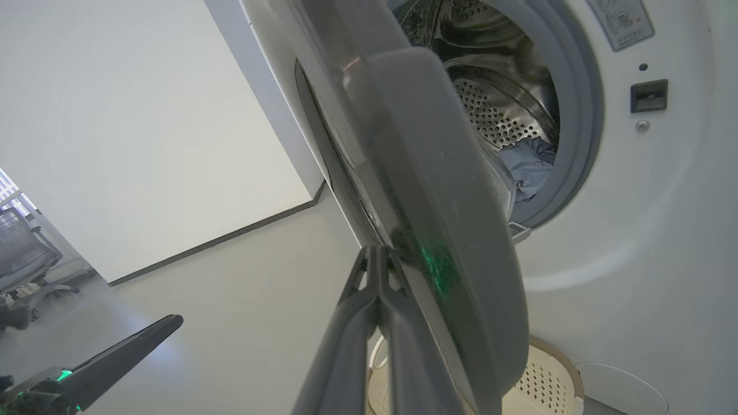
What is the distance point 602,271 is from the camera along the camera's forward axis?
0.277 metres

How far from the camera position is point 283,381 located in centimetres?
65.0

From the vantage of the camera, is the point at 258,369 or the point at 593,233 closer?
the point at 593,233

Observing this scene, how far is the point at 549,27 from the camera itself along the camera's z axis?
8.49 inches

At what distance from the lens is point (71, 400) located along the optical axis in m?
0.195

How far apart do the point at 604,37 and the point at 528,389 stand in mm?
480

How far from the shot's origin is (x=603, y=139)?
0.231 m

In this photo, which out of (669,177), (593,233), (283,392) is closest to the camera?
(669,177)

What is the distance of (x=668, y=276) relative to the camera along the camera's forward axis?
0.764 ft

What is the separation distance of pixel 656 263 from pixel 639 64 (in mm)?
170

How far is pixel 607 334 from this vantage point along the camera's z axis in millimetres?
312

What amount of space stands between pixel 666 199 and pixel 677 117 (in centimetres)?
6.4

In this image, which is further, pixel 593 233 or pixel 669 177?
pixel 593 233

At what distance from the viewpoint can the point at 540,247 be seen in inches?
13.07

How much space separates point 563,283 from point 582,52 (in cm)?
24.4

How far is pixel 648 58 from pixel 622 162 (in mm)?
83

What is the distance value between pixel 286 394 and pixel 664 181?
726 millimetres

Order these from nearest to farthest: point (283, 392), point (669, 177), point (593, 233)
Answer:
point (669, 177), point (593, 233), point (283, 392)

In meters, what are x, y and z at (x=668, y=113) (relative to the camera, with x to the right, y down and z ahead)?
(0.215, -0.066, 0.190)

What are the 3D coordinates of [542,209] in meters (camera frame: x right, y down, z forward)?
(0.192, 0.004, 0.308)

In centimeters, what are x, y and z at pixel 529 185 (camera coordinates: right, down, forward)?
(18.0, -2.3, 31.1)

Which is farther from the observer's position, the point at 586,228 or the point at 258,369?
the point at 258,369

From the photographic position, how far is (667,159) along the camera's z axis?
202mm
